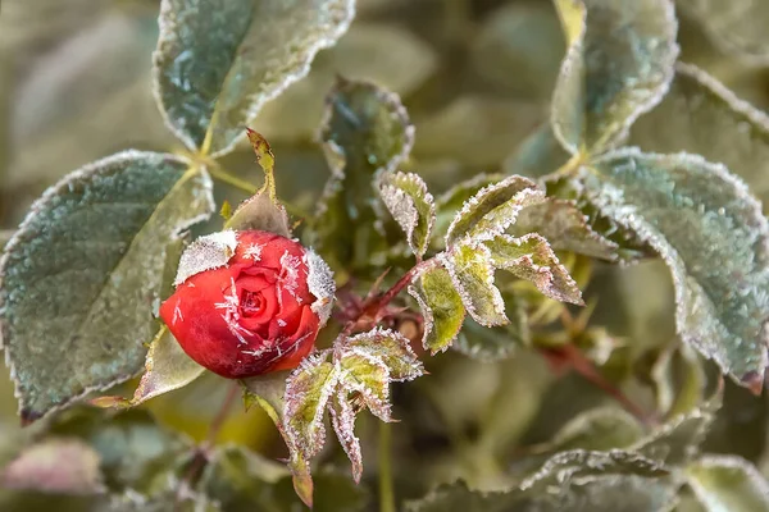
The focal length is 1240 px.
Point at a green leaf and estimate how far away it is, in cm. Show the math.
Position in the image: (356, 168)
Opposite edges: (341, 268), (372, 83)
Size in pixels = √((372 − 341)² + (268 − 83)²) = 188 px
Actual size ≈ 3.9 cm
Distance = focal length × actual size / size in pixels = 1240 × 3.9 / 188 = 25.7 cm
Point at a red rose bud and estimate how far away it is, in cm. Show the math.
Position in the image: (249, 302)
Opposite edges: (160, 315), (333, 288)
Size in pixels = √((333 − 160)² + (315 − 288)²) = 175 px
Actual size ≈ 2.8 cm
Distance = focal length × actual size / size in pixels = 1240 × 2.8 / 175 = 19.8 cm
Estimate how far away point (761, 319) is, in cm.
24.1
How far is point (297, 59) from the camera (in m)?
0.248
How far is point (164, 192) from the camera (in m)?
0.250
